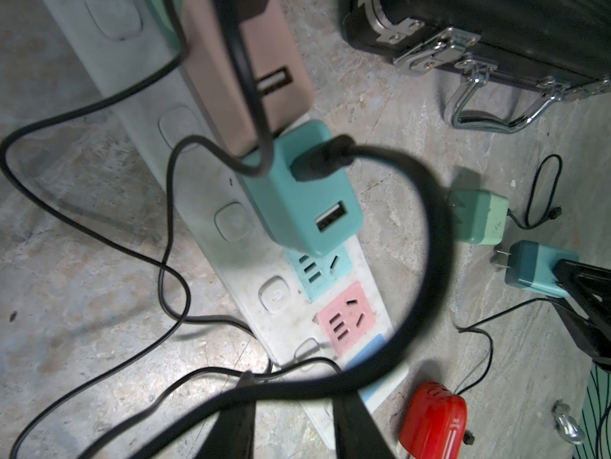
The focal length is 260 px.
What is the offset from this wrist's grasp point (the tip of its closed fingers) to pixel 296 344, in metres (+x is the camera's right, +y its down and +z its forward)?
(-0.001, 0.009, 0.050)

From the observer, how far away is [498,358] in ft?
1.00

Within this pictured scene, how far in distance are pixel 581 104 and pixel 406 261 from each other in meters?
0.29

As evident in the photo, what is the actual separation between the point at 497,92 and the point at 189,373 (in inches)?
12.78

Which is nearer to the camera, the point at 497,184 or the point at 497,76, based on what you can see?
the point at 497,76

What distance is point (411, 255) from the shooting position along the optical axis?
22.0cm

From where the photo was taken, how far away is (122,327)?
129mm

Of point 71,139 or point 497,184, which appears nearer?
point 71,139

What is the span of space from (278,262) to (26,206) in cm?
11.4

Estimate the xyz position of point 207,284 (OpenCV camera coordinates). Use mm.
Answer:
(-58, 30, 146)

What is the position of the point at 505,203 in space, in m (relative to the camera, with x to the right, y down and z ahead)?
(0.169, -0.020, 0.226)

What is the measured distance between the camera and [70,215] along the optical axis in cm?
11.4

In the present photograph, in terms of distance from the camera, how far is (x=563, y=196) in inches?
12.66

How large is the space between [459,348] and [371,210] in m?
0.18

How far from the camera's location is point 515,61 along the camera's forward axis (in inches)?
7.26

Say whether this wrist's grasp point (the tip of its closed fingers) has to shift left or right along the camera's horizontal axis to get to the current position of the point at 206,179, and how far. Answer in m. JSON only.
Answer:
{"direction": "left", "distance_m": 0.040}

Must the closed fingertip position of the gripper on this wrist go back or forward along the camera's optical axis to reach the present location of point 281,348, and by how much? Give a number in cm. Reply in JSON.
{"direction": "forward", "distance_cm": 4.6}

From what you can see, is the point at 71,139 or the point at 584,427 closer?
the point at 71,139

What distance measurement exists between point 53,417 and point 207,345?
7.7 centimetres

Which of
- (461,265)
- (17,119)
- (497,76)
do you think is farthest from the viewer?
(461,265)

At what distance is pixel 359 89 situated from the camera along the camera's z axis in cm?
17.8

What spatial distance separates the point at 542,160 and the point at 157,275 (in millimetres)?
383

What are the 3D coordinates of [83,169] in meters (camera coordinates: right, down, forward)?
(-0.103, -0.026, 0.115)

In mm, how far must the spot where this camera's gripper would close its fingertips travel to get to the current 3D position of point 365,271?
82

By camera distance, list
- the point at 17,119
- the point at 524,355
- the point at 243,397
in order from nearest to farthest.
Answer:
the point at 243,397 < the point at 17,119 < the point at 524,355

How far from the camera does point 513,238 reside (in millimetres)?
286

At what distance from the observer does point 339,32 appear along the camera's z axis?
166mm
